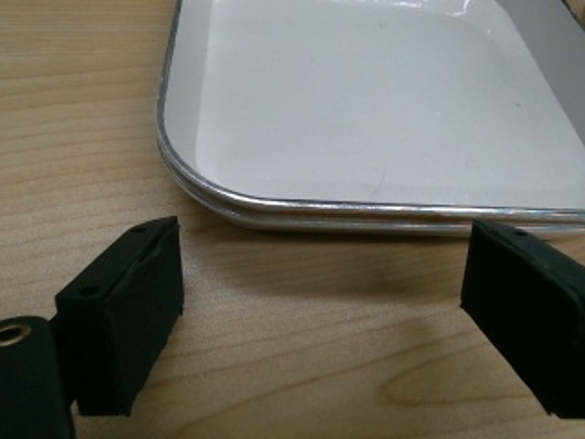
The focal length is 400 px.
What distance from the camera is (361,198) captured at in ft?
0.396

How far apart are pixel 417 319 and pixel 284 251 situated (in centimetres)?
4.2

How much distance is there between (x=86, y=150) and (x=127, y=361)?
0.082 m

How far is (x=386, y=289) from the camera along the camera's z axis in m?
0.113

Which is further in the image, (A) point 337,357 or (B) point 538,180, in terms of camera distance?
(B) point 538,180

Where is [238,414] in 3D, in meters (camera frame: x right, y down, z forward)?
(-0.013, 0.045, 0.091)

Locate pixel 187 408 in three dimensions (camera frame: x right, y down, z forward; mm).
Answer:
(-24, 44, 90)

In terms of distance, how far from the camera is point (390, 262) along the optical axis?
0.388 feet

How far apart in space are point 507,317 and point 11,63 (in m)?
0.170

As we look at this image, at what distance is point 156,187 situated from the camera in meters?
0.120

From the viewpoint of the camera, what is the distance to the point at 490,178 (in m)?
0.132

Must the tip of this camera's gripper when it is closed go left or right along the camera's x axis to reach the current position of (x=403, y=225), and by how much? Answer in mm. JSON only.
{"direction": "right", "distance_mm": 21}

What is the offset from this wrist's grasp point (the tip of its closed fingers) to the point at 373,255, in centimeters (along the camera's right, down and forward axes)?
(1.7, 0.3, 0.5)

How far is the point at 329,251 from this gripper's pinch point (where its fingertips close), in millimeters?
5

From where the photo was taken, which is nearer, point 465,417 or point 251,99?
point 465,417

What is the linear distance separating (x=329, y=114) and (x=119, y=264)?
92 mm

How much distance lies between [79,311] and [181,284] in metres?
0.039

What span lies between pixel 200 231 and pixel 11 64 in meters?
0.095

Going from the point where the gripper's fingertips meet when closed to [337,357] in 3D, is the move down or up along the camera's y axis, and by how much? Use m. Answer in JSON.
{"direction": "down", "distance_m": 0.028}

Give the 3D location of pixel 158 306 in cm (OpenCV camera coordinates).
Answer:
(-2.6, 1.7, 7.7)

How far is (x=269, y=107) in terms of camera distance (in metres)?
0.135

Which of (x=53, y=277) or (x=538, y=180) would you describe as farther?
(x=538, y=180)

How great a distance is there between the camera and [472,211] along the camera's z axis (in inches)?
3.91

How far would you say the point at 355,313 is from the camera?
0.108 meters

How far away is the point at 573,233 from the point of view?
113 mm
